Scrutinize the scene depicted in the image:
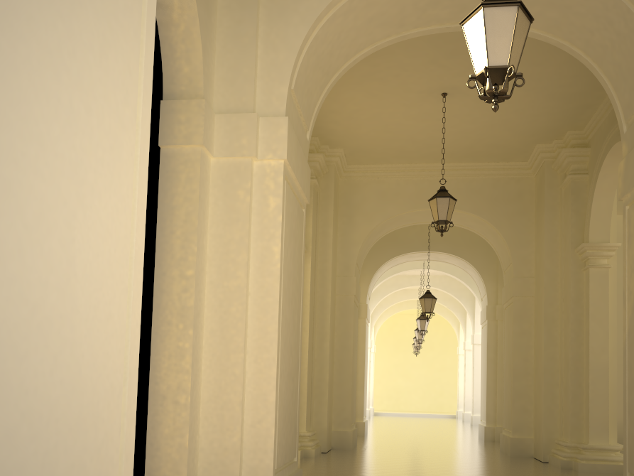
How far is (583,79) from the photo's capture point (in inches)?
427

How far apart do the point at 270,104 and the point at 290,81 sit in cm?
31

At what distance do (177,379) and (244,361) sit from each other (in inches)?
25.9

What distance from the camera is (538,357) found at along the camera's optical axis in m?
13.1

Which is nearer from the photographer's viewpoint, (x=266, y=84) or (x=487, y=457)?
(x=266, y=84)

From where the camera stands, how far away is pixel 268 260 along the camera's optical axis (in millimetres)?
6087

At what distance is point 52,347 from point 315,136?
1166 centimetres

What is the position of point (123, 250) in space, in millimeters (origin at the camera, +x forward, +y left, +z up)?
(2728, 837, -56)

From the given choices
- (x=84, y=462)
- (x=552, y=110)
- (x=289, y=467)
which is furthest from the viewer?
(x=552, y=110)

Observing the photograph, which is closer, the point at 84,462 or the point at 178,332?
the point at 84,462

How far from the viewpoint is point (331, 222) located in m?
13.9

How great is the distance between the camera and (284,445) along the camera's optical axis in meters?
6.13

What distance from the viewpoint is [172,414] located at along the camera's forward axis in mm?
5444

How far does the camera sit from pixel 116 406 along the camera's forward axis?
2.58 metres

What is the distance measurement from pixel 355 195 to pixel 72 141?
12813mm

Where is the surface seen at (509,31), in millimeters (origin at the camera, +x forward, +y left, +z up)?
(4444, -1285, 1352)

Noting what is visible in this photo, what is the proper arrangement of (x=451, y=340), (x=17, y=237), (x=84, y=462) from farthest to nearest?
(x=451, y=340) → (x=84, y=462) → (x=17, y=237)

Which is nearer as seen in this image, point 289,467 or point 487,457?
point 289,467

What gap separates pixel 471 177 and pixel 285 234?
9370mm

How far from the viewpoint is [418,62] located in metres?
10.6

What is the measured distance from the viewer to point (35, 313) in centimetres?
206

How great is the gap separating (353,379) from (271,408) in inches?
358

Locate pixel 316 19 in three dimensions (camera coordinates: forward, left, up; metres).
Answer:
(6.62, 0.00, 2.12)
